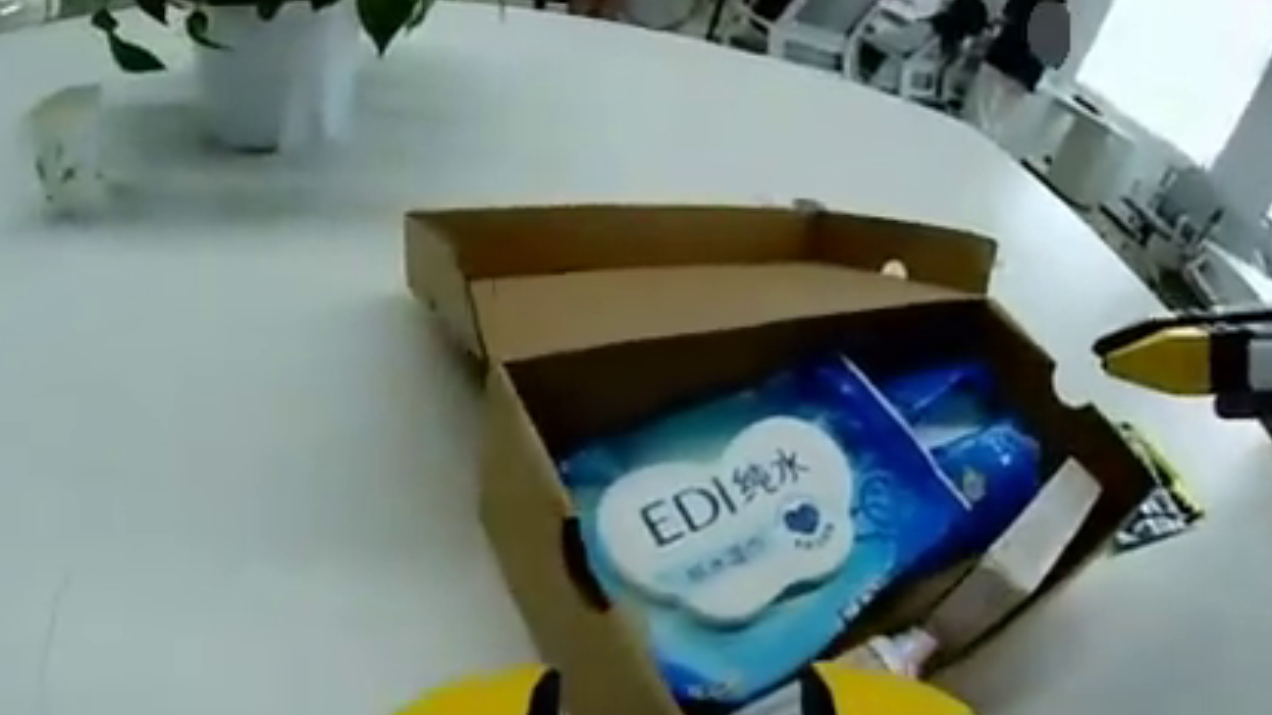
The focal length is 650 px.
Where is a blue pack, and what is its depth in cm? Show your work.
Location: (747, 517)
Edge pixels: (698, 408), (842, 631)
Size in the image = sqrt((842 - 698)^2 + (631 - 408)^2) = 265 px
Real size: about 10.9 cm
Depth = focal length * real size / size in the image = 650 * 10.9 / 265 = 26.7 cm
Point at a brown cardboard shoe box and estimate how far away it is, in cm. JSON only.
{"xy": [591, 349], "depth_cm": 22.0}
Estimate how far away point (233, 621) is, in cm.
18.9
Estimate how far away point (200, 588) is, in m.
0.192
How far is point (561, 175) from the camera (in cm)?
49.0
